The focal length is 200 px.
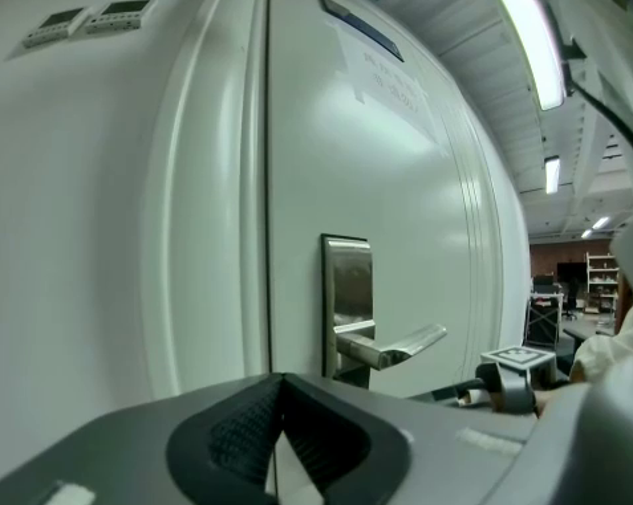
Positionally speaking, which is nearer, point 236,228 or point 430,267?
point 236,228

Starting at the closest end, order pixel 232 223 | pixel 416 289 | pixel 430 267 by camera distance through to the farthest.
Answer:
pixel 232 223 < pixel 416 289 < pixel 430 267

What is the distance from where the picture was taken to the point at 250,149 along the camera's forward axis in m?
0.19

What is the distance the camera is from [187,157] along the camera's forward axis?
0.14 metres

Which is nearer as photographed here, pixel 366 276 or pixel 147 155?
pixel 147 155

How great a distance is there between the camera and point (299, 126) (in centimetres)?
22.4

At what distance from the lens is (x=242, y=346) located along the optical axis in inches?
6.12

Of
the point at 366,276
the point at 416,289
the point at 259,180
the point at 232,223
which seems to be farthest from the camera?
the point at 416,289

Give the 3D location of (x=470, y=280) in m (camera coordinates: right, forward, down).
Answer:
(0.421, 0.487, 0.063)

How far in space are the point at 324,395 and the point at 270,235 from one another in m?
0.15

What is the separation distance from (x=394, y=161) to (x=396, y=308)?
0.24 m

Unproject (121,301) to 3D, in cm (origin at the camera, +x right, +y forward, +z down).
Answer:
(-14.2, 10.3, 3.2)

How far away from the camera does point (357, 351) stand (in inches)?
7.56

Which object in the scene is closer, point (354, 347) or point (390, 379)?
point (354, 347)

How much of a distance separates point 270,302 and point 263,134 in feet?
0.58

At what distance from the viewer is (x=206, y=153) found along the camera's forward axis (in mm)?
152

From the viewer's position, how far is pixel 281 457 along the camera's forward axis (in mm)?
157

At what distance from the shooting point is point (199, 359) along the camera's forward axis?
0.412 feet

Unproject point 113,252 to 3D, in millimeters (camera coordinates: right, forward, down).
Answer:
(-151, 107, -5)

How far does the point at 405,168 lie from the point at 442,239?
0.538 feet

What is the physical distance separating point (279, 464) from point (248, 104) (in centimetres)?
41.6

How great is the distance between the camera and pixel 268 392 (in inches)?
3.13

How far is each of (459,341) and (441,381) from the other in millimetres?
118
